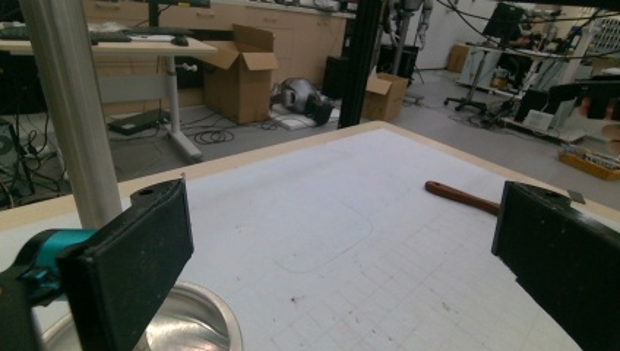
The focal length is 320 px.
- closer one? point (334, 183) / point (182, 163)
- point (334, 183)
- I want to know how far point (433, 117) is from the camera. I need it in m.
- 3.34 m
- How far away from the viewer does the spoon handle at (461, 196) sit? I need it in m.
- 0.48 m
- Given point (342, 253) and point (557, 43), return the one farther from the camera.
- point (557, 43)
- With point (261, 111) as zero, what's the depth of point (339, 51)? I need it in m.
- 0.94 m
